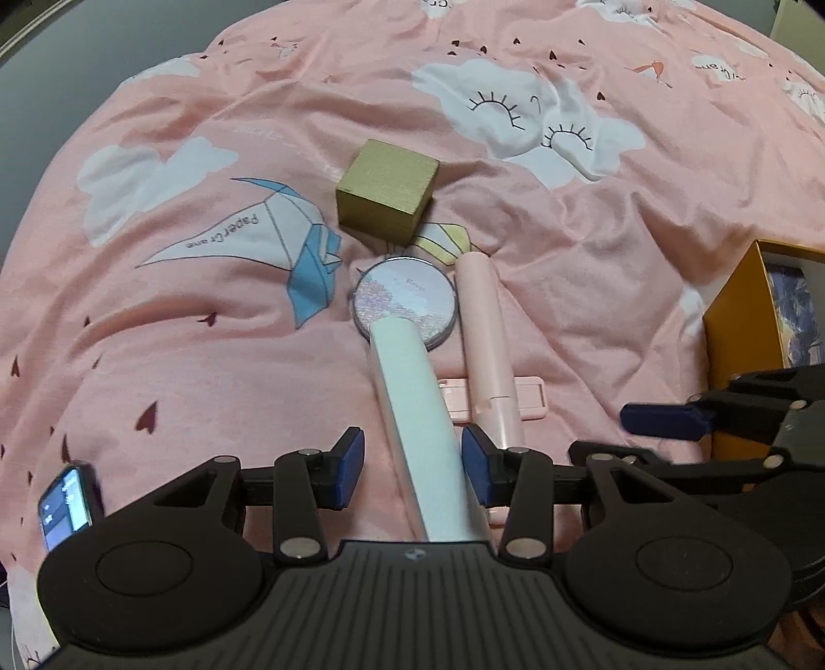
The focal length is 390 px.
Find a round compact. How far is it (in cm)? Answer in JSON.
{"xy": [405, 287], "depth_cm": 27.2}
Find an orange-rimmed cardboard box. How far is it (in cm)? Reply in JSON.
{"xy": [746, 331], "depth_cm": 19.5}
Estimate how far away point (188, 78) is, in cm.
31.1
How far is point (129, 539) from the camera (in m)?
0.051
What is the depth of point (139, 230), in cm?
18.5
